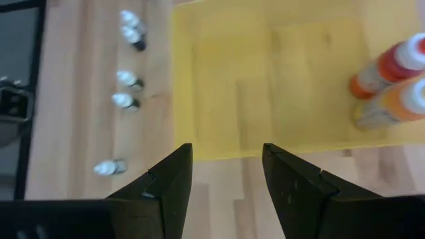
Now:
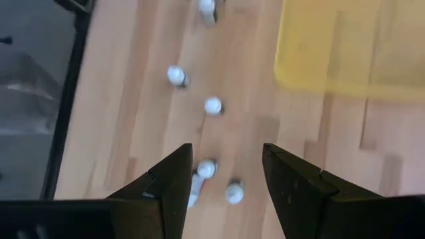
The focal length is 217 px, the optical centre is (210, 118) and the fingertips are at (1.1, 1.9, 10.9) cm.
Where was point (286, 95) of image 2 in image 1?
[209, 165]
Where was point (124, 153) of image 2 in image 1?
out of view
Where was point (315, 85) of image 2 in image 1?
[232, 150]
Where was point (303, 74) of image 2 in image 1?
[219, 143]
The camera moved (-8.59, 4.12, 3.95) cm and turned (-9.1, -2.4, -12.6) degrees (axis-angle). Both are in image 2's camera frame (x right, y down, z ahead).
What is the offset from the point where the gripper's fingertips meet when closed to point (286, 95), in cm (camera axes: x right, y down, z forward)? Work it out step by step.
Match in image 1: (209, 165)
Lens distortion: small
With the camera's turn undone = (209, 165) rotated by (9.1, 2.4, 12.6) degrees = (212, 130)
Disparity in x = 212 − 286 = -74 px
Pixels from centre = 212 − 210 = 2 px
Depth = (focal length × move right − pixels from centre × move ahead) ÷ disparity = (217 × (-8.59) − 2 × 3.95) ÷ (-74) = (-1864.03 − 7.9) ÷ (-74) = -1871.93 ÷ (-74) = 25.3 cm
Right of the camera = (x − centre x) × depth ÷ focal length = (286 − 210) × 25.3 ÷ 217 = 8.9 cm
Down from the camera = (y − centre y) × depth ÷ focal length = (95 − 118) × 25.3 ÷ 217 = -2.7 cm
From the fingertips = (right, down, depth) − fingertips = (8.9, -2.7, 25.3) − (1.1, 1.9, 10.9) = (7.8, -4.6, 14.4) cm
Between the fingers? no
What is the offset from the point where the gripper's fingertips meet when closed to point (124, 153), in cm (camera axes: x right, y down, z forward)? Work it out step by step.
Match in image 1: out of view, so can't triangulate
Depth by eye ≈ 27.9 cm
Right of the camera = (x − centre x) × depth ÷ focal length = (124 − 210) × 27.9 ÷ 217 = -11.1 cm
Down from the camera = (y − centre y) × depth ÷ focal length = (153 − 118) × 27.9 ÷ 217 = 4.5 cm
From the fingertips = (right, down, depth) − fingertips = (-11.1, 4.5, 27.9) − (1.1, 1.9, 10.9) = (-12.2, 2.6, 17.0) cm
Between the fingers? no
